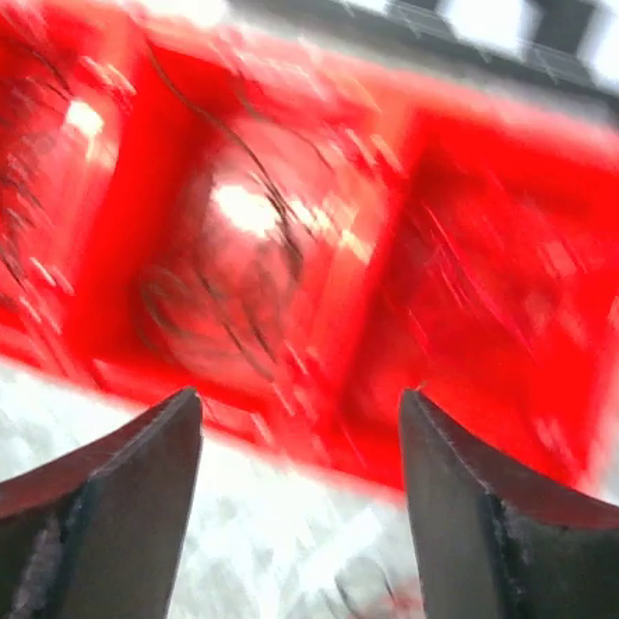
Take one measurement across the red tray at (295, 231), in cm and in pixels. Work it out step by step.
True size ~ 17.0 cm
Opposite edges: (205, 414), (307, 49)
Apparent size = sqrt((307 - 205)**2 + (414 - 49)**2) = 379 px
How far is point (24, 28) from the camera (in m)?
0.265
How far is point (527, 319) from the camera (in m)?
0.283
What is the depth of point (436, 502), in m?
0.100
